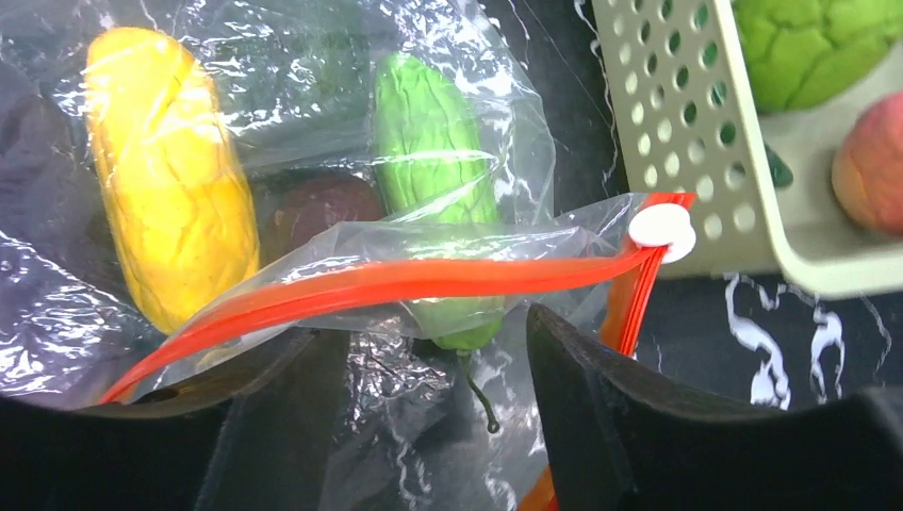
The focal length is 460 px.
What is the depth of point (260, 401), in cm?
8.0
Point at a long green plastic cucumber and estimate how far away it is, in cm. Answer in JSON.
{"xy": [433, 169], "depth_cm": 17.7}
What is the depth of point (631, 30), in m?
0.203
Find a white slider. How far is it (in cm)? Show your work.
Position in the image: (659, 228)
Edges: (640, 211), (692, 248)
Apparent size = √((692 - 640)² + (248 - 211)²) = 64 px
Actual size ≈ 1.8 cm
Distance = focal length × actual size / apparent size = 460 × 1.8 / 64 = 12.9 cm
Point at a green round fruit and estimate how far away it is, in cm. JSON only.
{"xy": [817, 42], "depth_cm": 19.1}
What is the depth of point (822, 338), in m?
0.233
